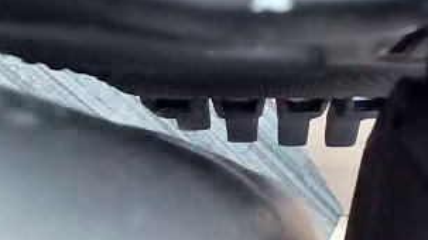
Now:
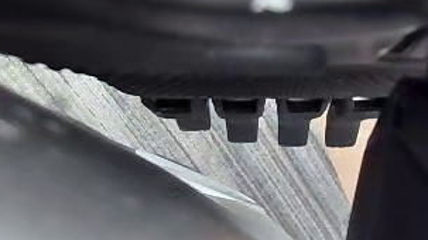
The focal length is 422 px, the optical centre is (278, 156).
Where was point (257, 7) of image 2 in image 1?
moved
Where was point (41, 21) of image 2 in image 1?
on the gripper
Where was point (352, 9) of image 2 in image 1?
on the gripper
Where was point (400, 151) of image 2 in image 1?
on the gripper
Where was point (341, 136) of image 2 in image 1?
on the gripper
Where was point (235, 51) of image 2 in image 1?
on the gripper
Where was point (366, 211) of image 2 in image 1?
on the gripper
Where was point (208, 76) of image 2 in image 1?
on the gripper
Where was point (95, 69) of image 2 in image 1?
on the gripper
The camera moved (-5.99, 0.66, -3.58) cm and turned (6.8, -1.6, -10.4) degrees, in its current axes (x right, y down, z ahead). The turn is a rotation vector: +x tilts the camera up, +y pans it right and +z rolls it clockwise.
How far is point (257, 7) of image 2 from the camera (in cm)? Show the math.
Match in image 1: it moved, so can't triangulate
Estimated depth ≈ 5.1 cm
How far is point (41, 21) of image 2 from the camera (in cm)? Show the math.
Match in image 1: it moves with the camera, so can't triangulate
Estimated depth ≈ 5.6 cm
